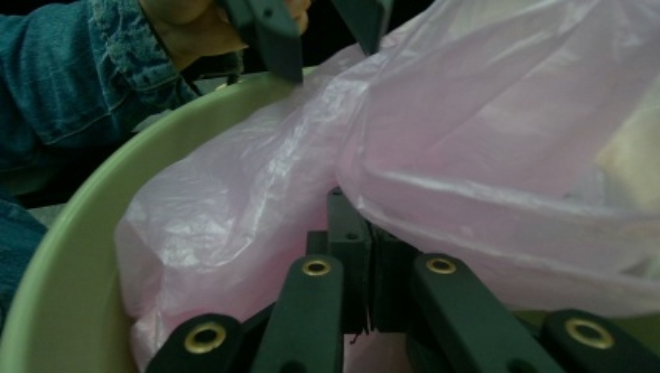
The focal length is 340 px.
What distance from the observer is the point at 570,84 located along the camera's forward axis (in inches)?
3.76

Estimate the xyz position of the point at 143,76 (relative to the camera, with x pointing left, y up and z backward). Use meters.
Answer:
(0.134, 0.081, -0.244)

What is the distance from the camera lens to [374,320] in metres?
0.08

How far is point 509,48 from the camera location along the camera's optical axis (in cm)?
9.7

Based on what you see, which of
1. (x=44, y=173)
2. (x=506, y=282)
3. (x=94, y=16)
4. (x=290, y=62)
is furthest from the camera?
(x=44, y=173)

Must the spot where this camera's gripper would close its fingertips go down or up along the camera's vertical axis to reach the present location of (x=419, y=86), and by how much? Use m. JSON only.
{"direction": "up", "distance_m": 0.038}

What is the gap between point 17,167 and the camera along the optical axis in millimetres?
312

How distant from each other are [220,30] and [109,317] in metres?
0.17

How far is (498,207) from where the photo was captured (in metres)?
0.08

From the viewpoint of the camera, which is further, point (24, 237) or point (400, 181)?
point (24, 237)

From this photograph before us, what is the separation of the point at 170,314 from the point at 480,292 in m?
0.09

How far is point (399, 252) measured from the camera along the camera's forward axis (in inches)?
3.19

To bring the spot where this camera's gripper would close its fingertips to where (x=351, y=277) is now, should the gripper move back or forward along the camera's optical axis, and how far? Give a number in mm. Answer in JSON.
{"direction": "back", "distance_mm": 33}

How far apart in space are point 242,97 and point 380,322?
0.14 metres

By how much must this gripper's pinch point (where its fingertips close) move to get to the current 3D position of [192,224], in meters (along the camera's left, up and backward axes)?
(0.056, -0.005, -0.004)

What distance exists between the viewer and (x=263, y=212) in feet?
0.37

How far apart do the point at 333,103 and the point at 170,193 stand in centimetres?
7.2

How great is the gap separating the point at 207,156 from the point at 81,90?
7.68 inches

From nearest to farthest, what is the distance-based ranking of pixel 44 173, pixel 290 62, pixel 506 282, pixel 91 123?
pixel 506 282
pixel 290 62
pixel 91 123
pixel 44 173

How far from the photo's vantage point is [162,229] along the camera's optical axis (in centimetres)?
11.5

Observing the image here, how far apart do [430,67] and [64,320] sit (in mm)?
144

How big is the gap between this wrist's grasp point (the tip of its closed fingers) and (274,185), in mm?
29

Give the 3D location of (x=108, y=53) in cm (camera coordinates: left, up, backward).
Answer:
(16.1, 9.8, -24.4)

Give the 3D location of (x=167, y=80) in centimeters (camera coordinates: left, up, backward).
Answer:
(11.7, 7.9, -24.5)

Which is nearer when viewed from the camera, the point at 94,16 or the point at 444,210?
the point at 444,210

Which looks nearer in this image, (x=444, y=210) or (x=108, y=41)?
(x=444, y=210)

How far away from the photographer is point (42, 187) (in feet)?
1.18
